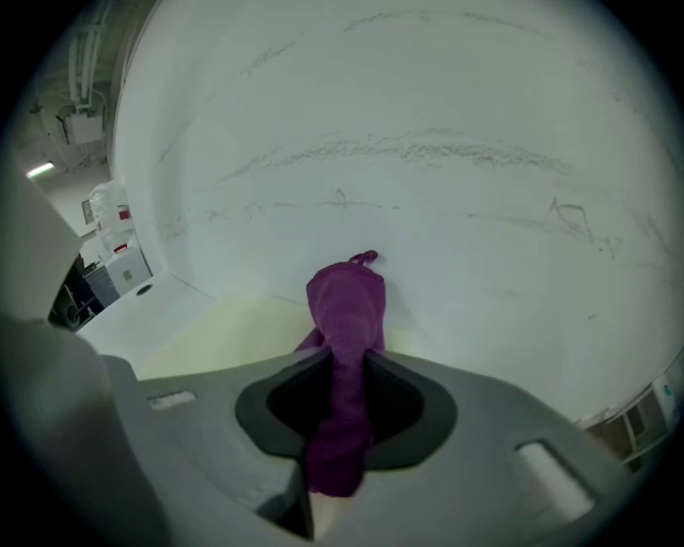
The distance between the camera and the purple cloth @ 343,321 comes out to 0.10 m.
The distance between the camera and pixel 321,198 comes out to 0.12 m.
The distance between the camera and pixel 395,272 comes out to 0.12 m.
